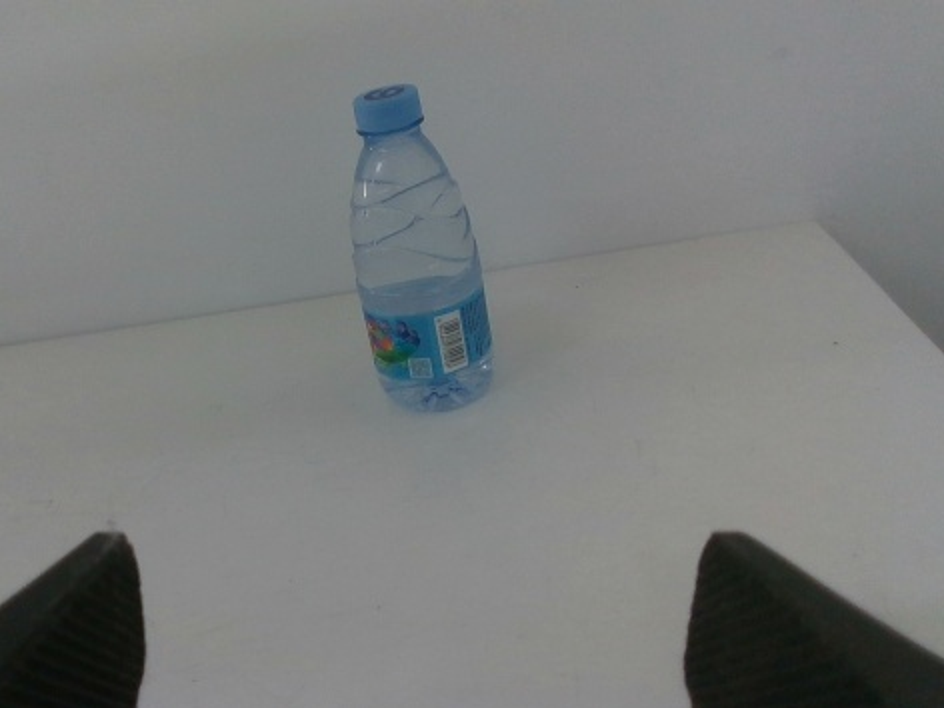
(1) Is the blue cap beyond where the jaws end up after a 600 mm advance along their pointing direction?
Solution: no
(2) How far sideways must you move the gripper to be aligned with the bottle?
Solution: right by 19 mm
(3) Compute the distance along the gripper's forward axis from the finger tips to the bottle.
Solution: 342 mm
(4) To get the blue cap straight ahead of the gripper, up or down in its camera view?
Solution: up
